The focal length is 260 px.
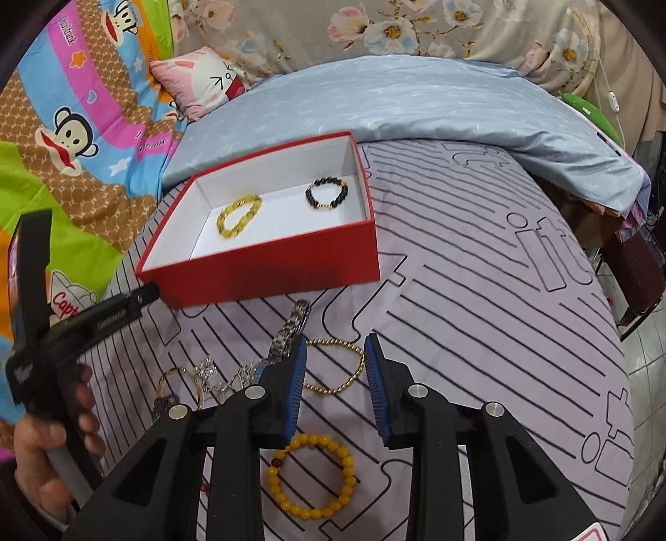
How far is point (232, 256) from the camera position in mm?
190

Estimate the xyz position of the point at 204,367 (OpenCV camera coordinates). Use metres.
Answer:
(-0.117, 0.078, 0.202)

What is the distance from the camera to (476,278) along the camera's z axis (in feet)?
0.65

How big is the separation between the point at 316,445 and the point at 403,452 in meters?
0.06

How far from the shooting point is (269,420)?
0.224ft

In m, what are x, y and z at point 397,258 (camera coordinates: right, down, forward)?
(0.057, -0.020, 0.229)

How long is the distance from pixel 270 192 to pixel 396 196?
0.17 meters

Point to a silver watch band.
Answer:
(289,329)

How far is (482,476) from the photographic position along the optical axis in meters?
0.05

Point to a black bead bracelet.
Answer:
(327, 194)

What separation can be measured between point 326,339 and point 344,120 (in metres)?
0.37

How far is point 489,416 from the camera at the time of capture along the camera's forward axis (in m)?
0.06

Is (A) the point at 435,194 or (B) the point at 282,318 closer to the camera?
(B) the point at 282,318

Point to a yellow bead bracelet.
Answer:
(238, 217)

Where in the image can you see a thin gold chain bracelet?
(337, 366)

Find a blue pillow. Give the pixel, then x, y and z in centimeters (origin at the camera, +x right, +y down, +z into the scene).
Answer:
[396,100], at (12.7, -37.2, 42.8)

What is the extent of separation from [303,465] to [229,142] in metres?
0.54

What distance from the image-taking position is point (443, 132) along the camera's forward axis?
341 millimetres

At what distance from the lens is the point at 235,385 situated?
0.615 feet

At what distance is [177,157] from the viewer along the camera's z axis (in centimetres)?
48.2

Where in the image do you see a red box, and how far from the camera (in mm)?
(271, 275), 210 mm

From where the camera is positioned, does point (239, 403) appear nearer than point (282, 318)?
Yes

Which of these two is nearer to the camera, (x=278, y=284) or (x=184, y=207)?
(x=278, y=284)
